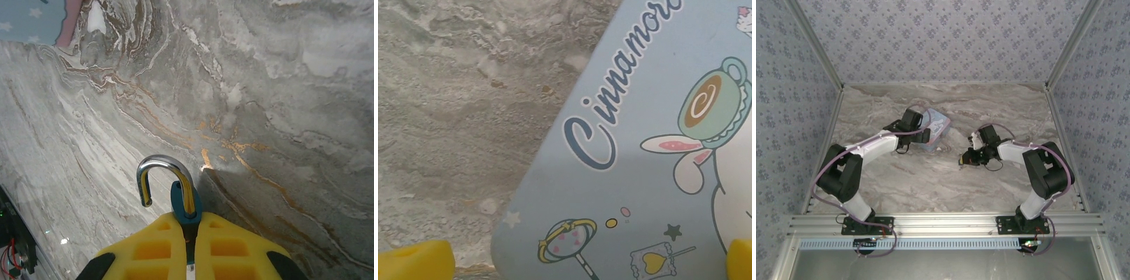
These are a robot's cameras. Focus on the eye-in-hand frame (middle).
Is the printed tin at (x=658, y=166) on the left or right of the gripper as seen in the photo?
right
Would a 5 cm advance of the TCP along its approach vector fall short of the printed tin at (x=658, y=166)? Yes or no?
no
